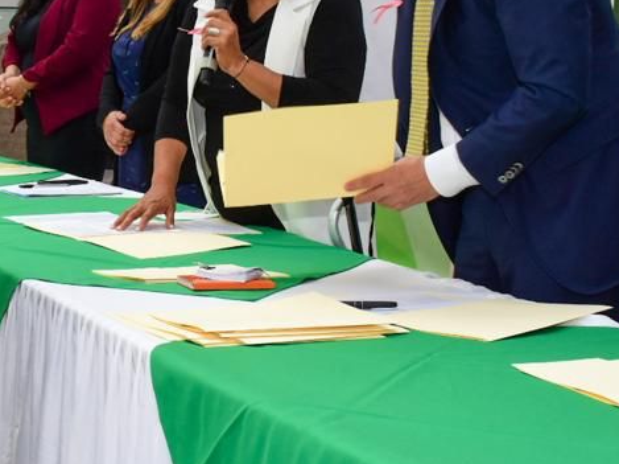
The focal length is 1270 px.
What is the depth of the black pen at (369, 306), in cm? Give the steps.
Edge pixels: (344, 304), (397, 304)
Real span across the line of sight ≈ 8.7 cm
Apparent span = 397 - 344 = 53 px
Depth = focal length · real span / apparent span = 1270 · 8.7 / 53 = 208.5 cm
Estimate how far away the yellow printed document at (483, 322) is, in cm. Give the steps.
Edge pixels: (388, 318), (607, 308)
Real span across the line of sight ≈ 33.6 cm
Apparent span = √((607 - 388)² + (318 - 308)²) = 219 px
Depth = focal length · real span / apparent span = 1270 · 33.6 / 219 = 194.8 cm
